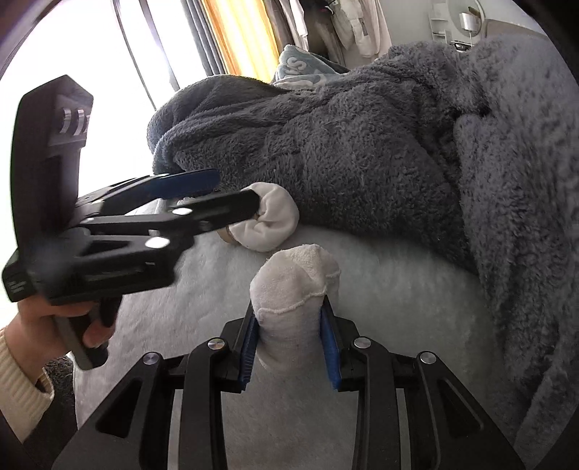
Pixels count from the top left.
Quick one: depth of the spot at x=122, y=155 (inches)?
51.9 inches.
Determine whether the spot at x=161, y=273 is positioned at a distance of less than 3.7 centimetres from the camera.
No.
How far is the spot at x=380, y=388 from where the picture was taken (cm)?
5.3 centimetres.
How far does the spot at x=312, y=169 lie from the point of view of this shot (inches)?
7.6 inches.
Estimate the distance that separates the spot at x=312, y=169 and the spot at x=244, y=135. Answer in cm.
10.3 centimetres.
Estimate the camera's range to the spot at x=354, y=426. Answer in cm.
9.6 centimetres.
